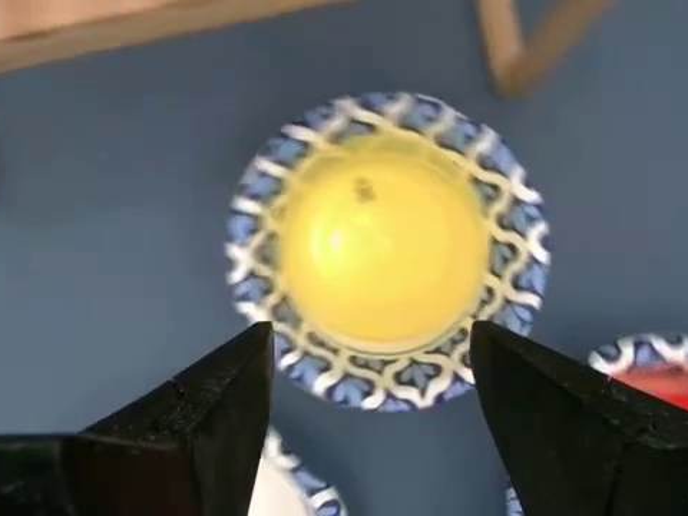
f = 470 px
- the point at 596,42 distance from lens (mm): 321
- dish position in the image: 251,228
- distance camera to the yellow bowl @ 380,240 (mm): 315
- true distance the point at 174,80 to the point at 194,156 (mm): 56
